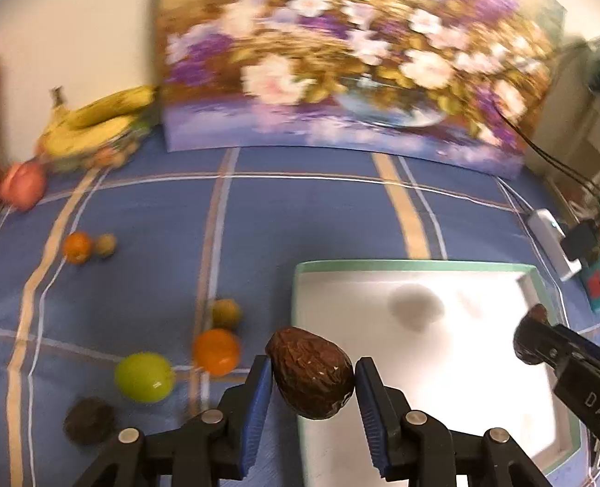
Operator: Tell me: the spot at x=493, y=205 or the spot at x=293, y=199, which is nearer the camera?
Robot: spot at x=293, y=199
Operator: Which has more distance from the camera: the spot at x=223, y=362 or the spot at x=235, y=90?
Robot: spot at x=235, y=90
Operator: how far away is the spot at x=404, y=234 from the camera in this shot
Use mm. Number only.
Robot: 291
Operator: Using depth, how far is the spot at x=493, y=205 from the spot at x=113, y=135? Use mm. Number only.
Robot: 561
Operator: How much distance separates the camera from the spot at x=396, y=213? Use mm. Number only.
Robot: 311
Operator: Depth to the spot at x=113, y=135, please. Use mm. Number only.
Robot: 314
